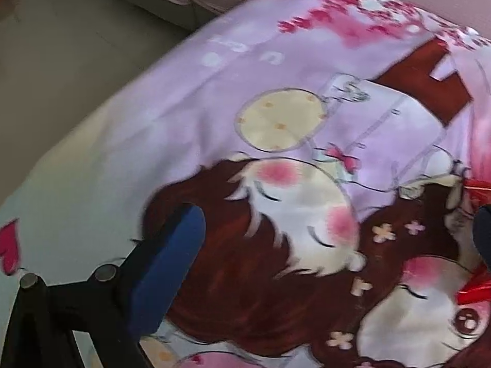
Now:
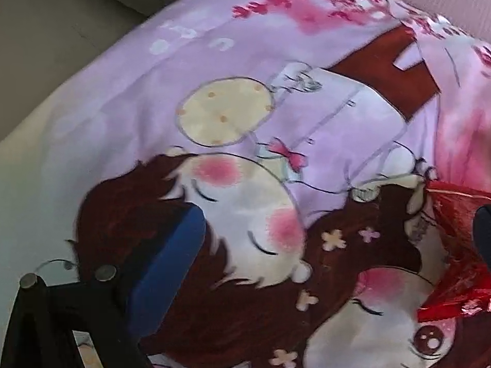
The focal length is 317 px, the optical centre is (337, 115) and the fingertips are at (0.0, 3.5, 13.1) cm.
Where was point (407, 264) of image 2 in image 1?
[448, 254]
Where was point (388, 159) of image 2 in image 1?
[429, 161]
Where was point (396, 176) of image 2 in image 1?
[437, 176]
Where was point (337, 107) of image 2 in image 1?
[383, 115]
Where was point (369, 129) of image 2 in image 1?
[412, 135]
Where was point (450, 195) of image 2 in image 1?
[484, 192]
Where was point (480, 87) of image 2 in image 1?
out of view
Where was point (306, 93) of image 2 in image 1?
[354, 103]
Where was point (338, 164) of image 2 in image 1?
[386, 166]
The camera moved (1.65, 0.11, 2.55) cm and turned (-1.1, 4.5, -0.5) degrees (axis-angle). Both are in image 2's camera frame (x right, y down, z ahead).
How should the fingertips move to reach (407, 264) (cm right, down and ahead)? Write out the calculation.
In image 1: (448, 254)
Lens distortion: too large to triangulate
Depth by eye ≈ 17.0 cm
Right of the camera ≈ 4.2 cm
Down from the camera ≈ 8.9 cm
From the fingertips = (right, down, depth) - fingertips = (4.2, 8.9, 17.0) - (0.0, 3.5, 13.1) = (4.2, 5.4, 3.9) cm
Is that point where the fingertips would close? no
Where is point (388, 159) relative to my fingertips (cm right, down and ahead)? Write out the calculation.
In image 1: (429, 161)
Lens distortion: too large to triangulate
Depth by eye ≈ 20.7 cm
Right of the camera = (x - centre x) × depth / focal length = (388 - 337) × 20.7 / 317 = 3.3 cm
Down from the camera = (y - centre y) × depth / focal length = (159 - 115) × 20.7 / 317 = 2.9 cm
From the fingertips = (right, down, depth) - fingertips = (3.3, 2.9, 20.7) - (0.0, 3.5, 13.1) = (3.3, -0.6, 7.6) cm
Is that point where the fingertips would close? no
